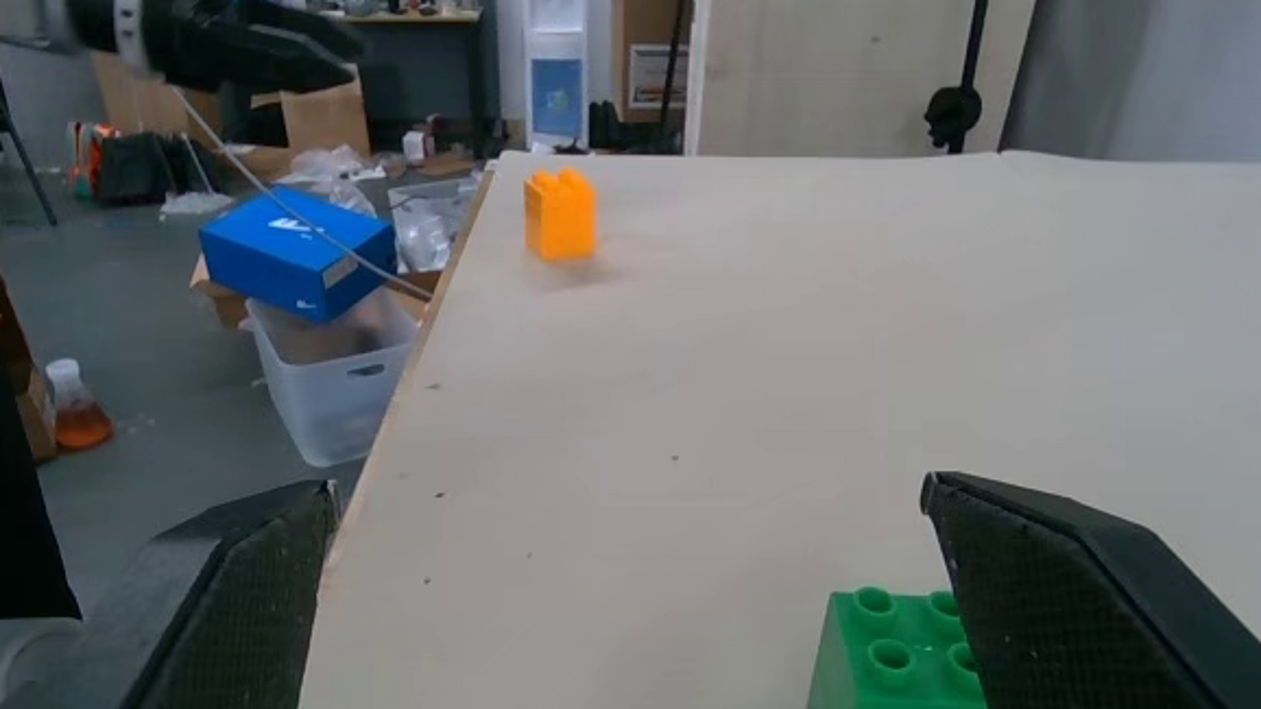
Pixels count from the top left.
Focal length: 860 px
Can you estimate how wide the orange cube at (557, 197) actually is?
0.037 meters

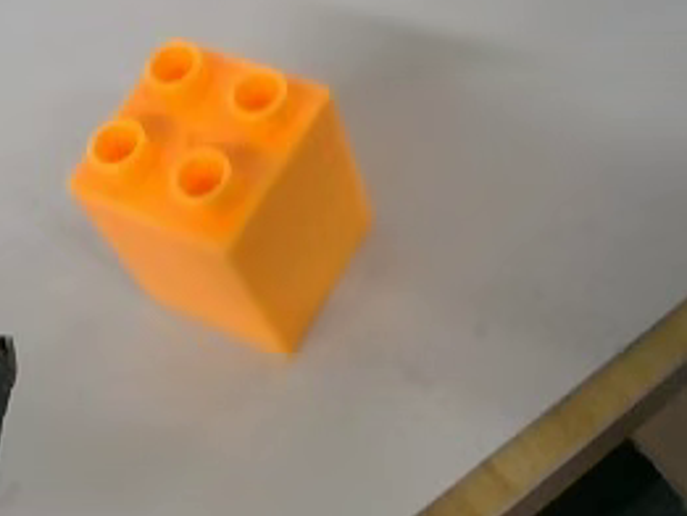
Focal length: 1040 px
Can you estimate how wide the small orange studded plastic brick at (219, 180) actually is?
0.048 meters

